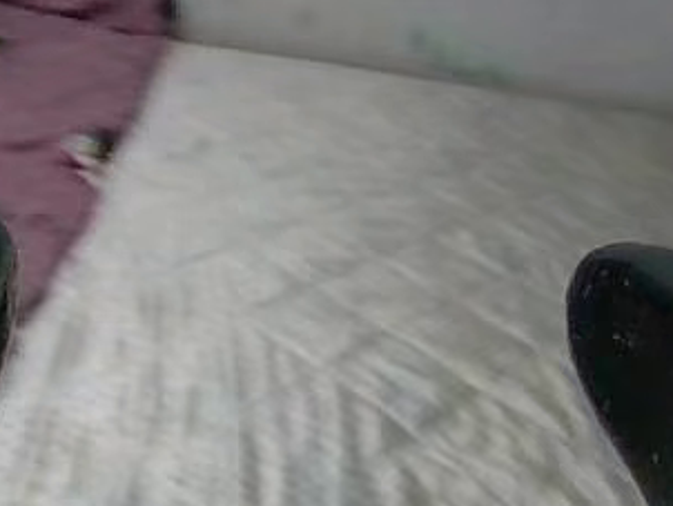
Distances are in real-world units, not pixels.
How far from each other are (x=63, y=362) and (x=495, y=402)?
34.9 cm

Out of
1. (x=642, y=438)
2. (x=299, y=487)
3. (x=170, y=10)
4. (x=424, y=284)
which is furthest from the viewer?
(x=170, y=10)

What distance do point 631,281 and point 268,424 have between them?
60.4 centimetres

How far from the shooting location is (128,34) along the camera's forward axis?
1226 millimetres

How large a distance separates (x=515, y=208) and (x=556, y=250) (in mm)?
89

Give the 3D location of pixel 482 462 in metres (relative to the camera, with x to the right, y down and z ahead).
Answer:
(0.106, 0.155, 0.694)

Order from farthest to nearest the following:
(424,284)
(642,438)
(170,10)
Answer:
(170,10)
(424,284)
(642,438)

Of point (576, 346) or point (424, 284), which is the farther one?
point (424, 284)

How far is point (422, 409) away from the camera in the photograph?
0.732 metres

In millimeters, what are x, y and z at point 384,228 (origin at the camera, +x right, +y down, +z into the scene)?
(48, -26, 965)

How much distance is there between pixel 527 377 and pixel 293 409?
0.709 ft

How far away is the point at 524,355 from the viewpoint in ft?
2.699

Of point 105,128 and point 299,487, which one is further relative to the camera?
point 105,128

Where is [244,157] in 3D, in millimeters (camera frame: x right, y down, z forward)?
(-109, -111, 1048)

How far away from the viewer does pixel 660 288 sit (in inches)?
3.53

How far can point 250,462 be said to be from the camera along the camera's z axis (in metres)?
0.645

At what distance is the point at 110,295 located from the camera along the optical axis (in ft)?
2.538

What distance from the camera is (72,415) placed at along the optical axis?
0.645 metres

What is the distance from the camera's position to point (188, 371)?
712 mm

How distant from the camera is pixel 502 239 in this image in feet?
3.269

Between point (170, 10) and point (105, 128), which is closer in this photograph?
point (105, 128)

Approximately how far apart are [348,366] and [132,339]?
0.179m

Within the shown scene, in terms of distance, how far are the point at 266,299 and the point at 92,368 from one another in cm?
18.3
